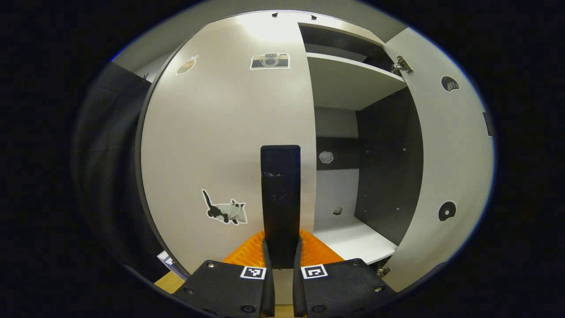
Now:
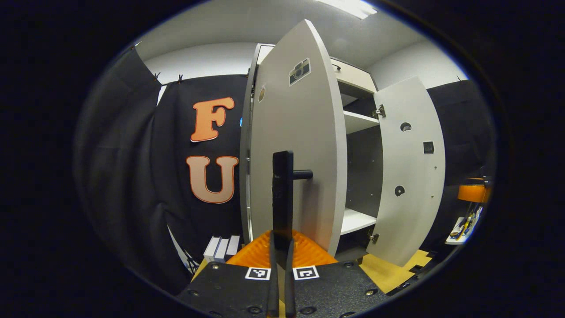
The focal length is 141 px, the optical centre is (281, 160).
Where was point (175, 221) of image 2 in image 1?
hidden
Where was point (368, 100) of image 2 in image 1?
[379, 53]
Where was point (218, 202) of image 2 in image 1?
hidden
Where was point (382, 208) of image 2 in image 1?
[409, 234]
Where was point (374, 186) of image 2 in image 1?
[404, 196]
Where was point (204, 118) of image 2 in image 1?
hidden
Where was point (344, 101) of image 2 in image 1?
[348, 63]
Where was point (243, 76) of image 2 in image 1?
hidden
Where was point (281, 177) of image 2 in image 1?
on the gripper
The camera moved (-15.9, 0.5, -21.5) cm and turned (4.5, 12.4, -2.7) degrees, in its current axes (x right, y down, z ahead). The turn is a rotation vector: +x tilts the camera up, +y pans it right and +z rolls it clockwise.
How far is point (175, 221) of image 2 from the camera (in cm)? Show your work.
Match in image 1: hidden, so can't triangulate
Depth: about 67.7 cm
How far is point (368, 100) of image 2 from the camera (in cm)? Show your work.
Match in image 1: (379, 53)
Lens distortion: too large to triangulate
Depth: about 49.0 cm
